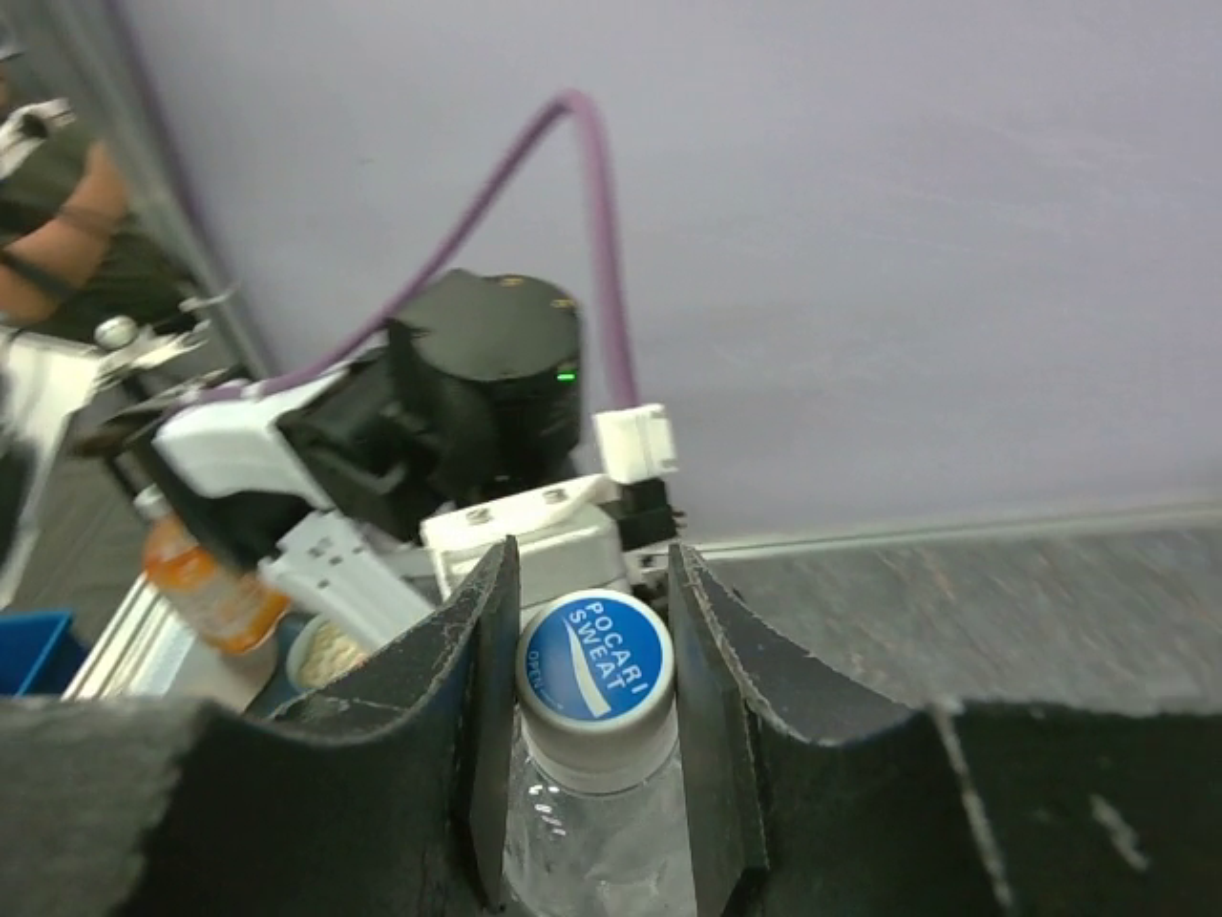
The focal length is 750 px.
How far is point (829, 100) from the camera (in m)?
0.55
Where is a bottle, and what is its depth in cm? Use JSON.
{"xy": [231, 610], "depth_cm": 75.6}
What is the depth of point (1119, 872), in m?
0.03
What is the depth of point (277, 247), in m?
0.65
